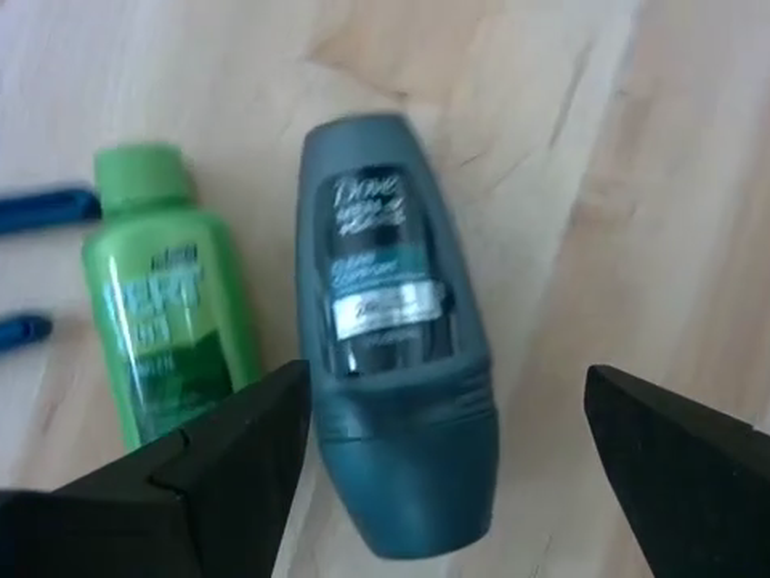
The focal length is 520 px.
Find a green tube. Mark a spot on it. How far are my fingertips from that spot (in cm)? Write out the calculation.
Where the fingertips would meet: at (452, 385), depth ≈ 11.0 cm
Green tube: at (162, 305), depth ≈ 12.7 cm
Ahead = object depth − fingertip depth = 12.7 − 11.0 = 1.7 cm
Right of the fingertips ≈ -6.9 cm
Down from the fingertips ≈ -1.6 cm
Straight-line distance = √(ahead² + right² + down²) = √(1.7² + (-6.9)² + (-1.6)²) = 7.3 cm
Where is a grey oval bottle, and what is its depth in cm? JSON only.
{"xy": [397, 321], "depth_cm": 11.6}
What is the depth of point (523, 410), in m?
0.156
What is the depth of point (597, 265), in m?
0.156
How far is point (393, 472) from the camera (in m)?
0.116
